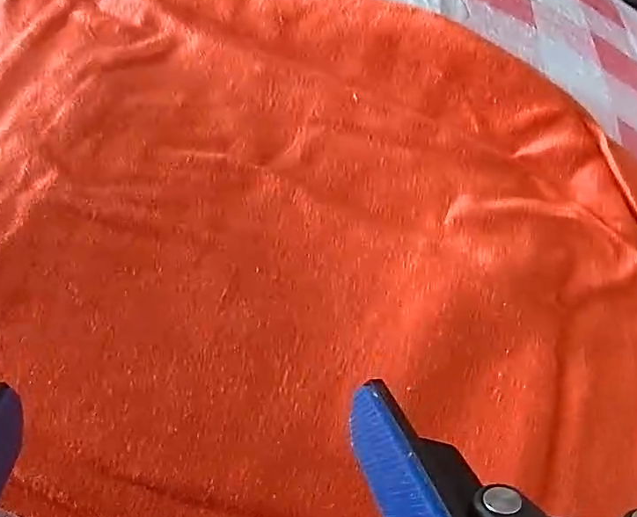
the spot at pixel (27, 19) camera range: 20.4 cm
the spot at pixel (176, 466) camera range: 13.6 cm
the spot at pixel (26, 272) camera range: 14.9 cm
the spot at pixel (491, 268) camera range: 19.0 cm
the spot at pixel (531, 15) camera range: 34.4 cm
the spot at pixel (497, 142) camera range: 22.8 cm
